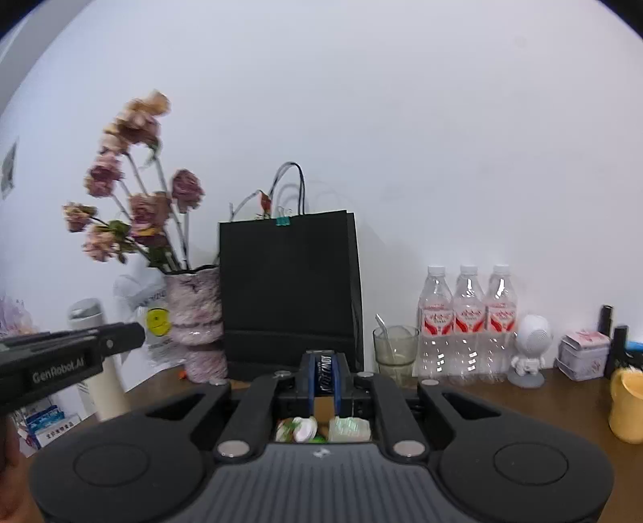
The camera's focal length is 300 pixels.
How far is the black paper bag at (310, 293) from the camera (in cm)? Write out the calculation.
Real size ≈ 25.5 cm
Edges: (221, 300), (361, 290)
Apparent size = sqrt((361 - 221)^2 + (300 - 290)^2) = 140 px
Distance = focal length * real size / apparent size = 300 * 25.5 / 140 = 54.6 cm
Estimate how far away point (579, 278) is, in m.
0.456
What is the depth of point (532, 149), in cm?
43.5
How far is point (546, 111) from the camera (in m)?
0.402
